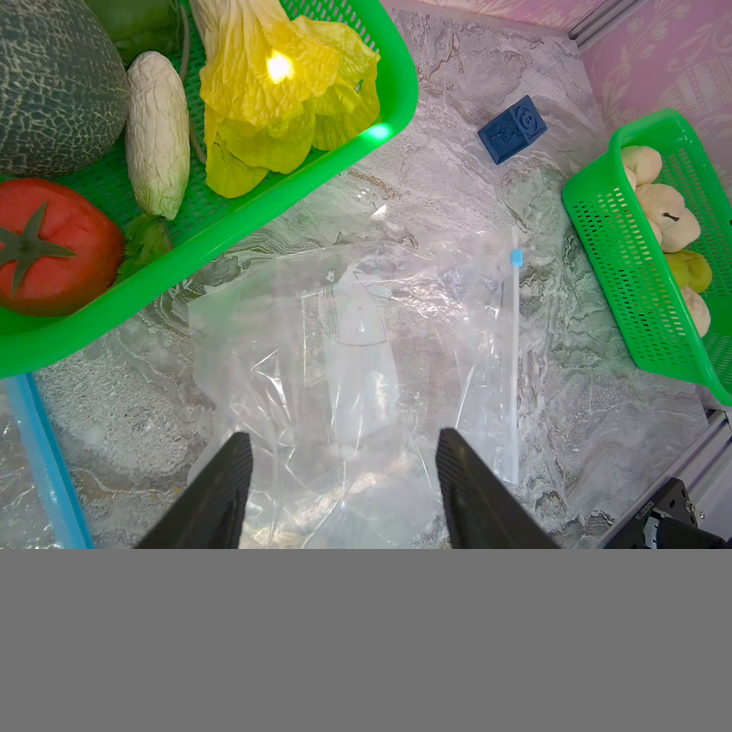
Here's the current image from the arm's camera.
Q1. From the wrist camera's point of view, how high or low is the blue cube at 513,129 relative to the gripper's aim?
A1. Estimate: 59 millimeters up.

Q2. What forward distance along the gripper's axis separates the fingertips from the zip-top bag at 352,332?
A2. Roughly 191 millimeters ahead of the tips.

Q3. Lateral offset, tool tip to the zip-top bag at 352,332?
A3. It comes to 6 millimeters to the right.

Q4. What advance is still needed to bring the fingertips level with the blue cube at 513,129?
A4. 380 millimeters more.

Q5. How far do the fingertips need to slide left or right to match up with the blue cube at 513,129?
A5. 222 millimeters to the right, more or less.

